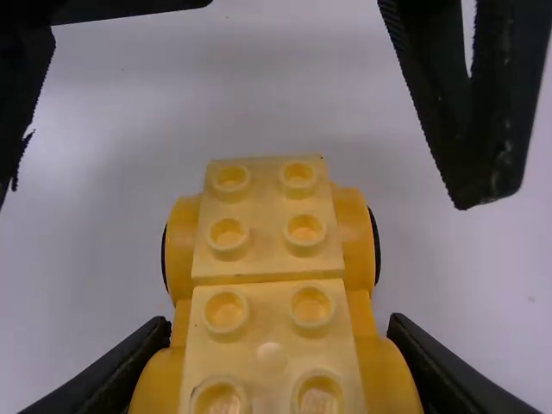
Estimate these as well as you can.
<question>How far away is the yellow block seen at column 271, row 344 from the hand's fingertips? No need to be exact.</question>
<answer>~4 cm</answer>
